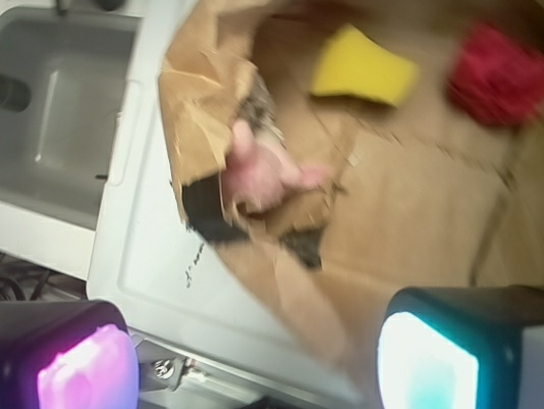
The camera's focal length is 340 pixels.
Operator: What's the depth of the point at <222, 208> in this frame?
Robot: Depth: 12 cm.
Operator: What distance separates the point at <162, 369> from the camera?
Robot: I'd say 25 cm.
Operator: Depth check: which is nearer the camera, the point at <526, 60> or the point at <160, 317>?
Robot: The nearer one is the point at <526, 60>.
Operator: Say which is nearer to the lens: the point at <87, 61> or the point at <370, 50>.
Robot: It's the point at <370, 50>.
Operator: is the camera less than 10 cm away from the point at <261, 38>
(Y/N)
Robot: N.
